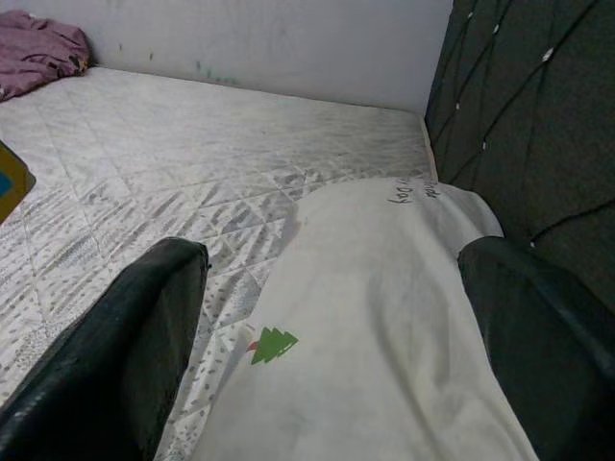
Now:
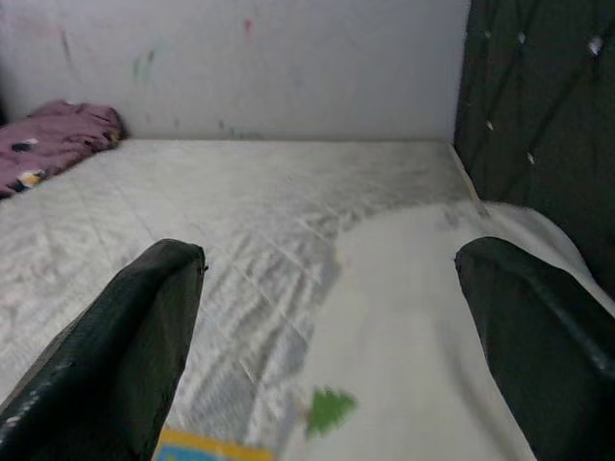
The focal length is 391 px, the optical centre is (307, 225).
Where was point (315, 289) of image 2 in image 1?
[275, 242]
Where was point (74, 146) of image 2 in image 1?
[37, 67]
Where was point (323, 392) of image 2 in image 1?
[270, 328]
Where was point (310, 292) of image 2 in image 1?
[270, 245]
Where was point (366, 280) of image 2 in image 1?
[319, 241]
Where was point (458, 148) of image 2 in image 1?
[428, 122]
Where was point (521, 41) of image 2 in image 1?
[494, 31]
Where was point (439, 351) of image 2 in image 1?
[368, 306]
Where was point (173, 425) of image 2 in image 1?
hidden
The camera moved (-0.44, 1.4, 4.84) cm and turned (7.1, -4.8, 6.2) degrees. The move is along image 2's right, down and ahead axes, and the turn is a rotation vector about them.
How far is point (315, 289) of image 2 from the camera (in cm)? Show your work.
Match in image 1: (275, 242)
Lens distortion: small
With the camera's turn undone = (275, 242) rotated by (-7.1, 4.8, -6.2) degrees = (312, 292)
Disparity in x = 312 - 315 = -3 px, too small to triangulate
Depth ≈ 65.7 cm
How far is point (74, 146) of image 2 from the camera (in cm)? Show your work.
Match in image 1: (37, 67)
Lens distortion: small
With the camera's turn undone = (37, 67) rotated by (-7.1, 4.8, -6.2) degrees = (80, 153)
Disparity in y = 153 - 146 = 7 px, too small to triangulate
Depth ≈ 136.7 cm
